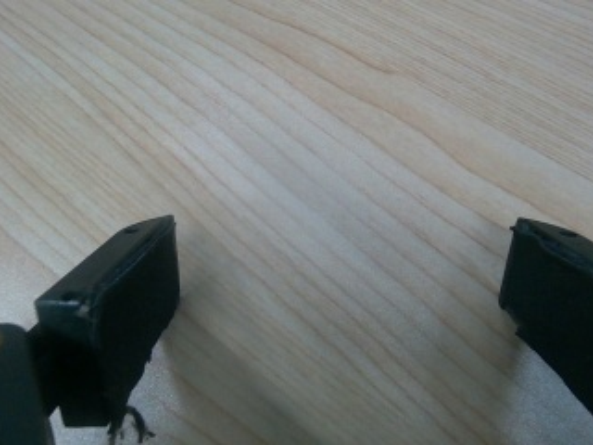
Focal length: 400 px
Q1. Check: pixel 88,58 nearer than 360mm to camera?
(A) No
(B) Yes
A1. (B)

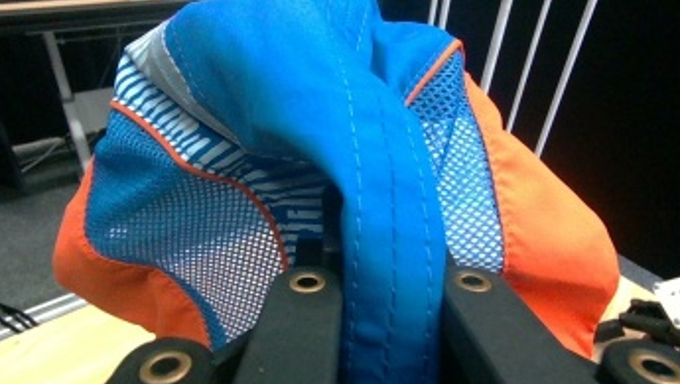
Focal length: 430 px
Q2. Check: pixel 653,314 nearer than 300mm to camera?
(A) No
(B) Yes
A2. (A)

